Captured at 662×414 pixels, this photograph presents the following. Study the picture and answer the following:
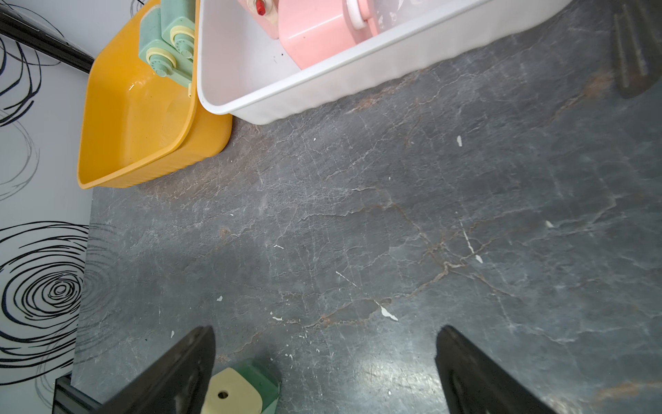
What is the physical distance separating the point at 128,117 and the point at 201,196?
0.309 m

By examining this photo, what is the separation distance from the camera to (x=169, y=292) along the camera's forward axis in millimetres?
363

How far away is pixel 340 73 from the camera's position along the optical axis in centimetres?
19.3

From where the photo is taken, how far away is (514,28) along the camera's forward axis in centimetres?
16.6

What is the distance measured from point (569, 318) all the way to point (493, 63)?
181mm

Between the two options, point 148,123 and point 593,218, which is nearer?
point 593,218

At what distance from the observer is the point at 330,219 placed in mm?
243

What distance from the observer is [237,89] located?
29.1cm

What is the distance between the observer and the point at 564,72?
0.165 meters

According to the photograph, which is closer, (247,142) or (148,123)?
(247,142)

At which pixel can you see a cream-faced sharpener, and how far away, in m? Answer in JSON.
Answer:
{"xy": [234, 394], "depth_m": 0.212}

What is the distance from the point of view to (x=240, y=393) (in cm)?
21.6

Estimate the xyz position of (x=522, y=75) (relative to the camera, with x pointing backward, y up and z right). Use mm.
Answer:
(-177, 94, 153)

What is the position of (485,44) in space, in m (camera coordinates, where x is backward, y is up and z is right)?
(-0.182, 0.119, 0.128)

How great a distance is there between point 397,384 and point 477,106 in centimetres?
22.6

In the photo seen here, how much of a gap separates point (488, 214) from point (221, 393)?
0.271 m

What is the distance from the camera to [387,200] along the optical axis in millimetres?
216

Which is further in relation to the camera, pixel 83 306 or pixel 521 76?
pixel 83 306
